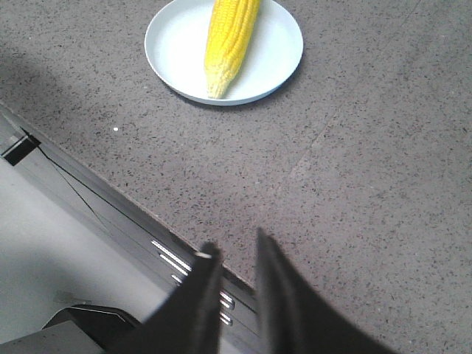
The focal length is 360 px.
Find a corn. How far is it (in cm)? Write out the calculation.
Location: (233, 16)
Edge pixels: (206, 43), (245, 51)
Apparent size = √((245 - 206)² + (51 - 43)²) = 40 px
True size ≈ 4.4 cm
Distance = focal length × true size / apparent size = 360 × 4.4 / 40 = 39.6 cm
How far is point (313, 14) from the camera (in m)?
0.481
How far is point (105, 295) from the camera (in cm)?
110.6
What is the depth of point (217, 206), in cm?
34.5
